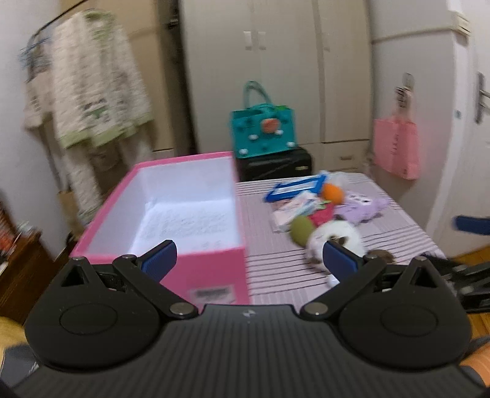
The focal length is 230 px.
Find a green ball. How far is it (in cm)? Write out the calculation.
Location: (302, 227)
Edge pixels: (294, 241), (308, 217)
Size in the image = √((308 - 294)² + (241 - 217)²) = 28 px
Real size ≈ 4.6 cm
Distance = focal length × real size / size in the image = 230 × 4.6 / 28 = 37.8 cm
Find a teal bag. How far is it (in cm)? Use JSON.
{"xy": [250, 141], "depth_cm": 104.1}
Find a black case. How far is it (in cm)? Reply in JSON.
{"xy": [290, 163], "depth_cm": 106.3}
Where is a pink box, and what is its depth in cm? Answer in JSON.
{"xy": [184, 200], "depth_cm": 49.6}
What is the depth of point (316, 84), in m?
1.116
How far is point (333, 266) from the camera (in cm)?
11.5
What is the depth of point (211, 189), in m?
0.490
